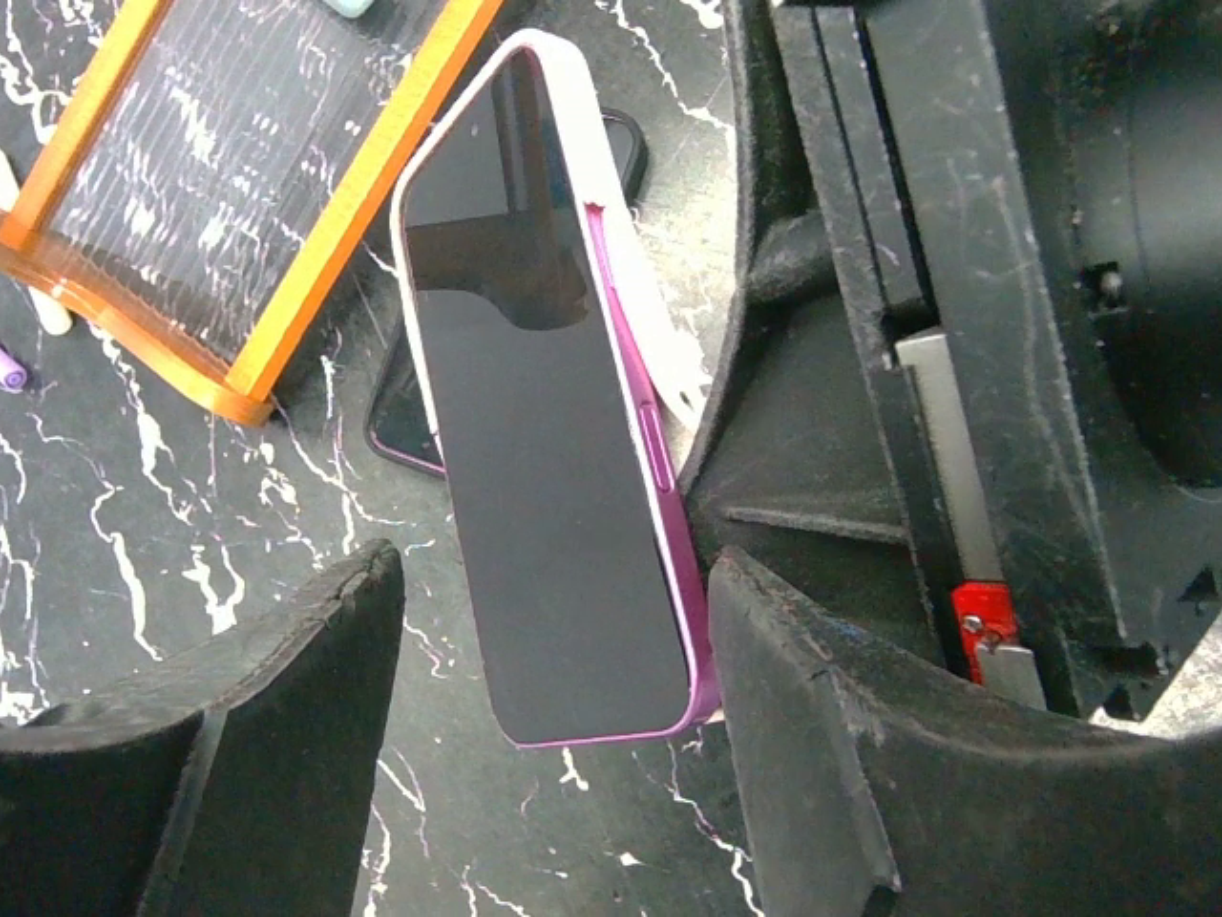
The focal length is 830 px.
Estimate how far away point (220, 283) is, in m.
0.37
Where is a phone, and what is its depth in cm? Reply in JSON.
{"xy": [535, 383], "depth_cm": 17.7}
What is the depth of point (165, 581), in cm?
36.4
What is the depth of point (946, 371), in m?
0.09
